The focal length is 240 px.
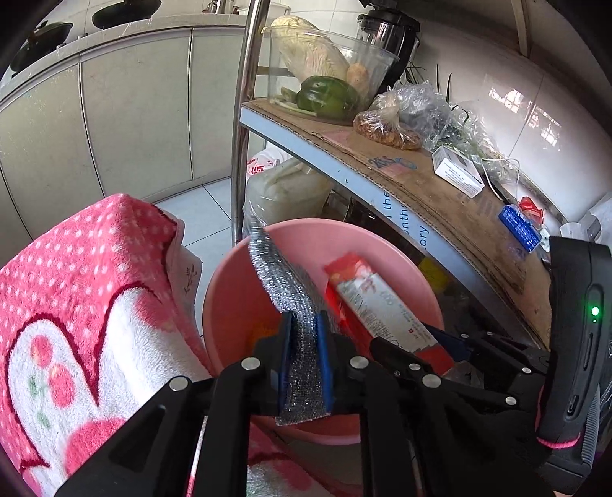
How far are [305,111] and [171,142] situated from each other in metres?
0.673

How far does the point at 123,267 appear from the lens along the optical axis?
0.127m

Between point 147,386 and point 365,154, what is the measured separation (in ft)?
1.022

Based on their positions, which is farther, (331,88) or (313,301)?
(331,88)

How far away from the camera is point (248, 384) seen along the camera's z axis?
0.226 ft

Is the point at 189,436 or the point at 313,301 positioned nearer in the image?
the point at 189,436

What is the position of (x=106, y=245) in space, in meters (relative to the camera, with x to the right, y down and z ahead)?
(-0.154, -0.011, 0.135)

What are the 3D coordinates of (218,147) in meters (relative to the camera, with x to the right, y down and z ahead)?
(-0.366, -0.485, 0.886)

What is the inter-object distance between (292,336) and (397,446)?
2.78 inches

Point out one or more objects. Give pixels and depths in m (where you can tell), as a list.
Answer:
- green pepper (326, 96): 0.310 m
- metal shelf (344, 167): 0.279 m
- scouring cloth (285, 294): 0.123 m
- pink basin (229, 306): 0.209 m
- pink dotted towel (77, 306)

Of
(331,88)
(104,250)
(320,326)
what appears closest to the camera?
(320,326)

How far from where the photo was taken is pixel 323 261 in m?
0.299

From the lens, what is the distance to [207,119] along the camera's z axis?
750 millimetres

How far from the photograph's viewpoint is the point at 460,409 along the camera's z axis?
0.159 ft

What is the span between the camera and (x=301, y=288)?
12.5cm

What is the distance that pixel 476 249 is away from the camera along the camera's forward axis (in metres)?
0.193

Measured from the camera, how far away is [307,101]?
32.1cm

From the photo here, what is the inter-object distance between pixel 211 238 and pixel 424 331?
797mm
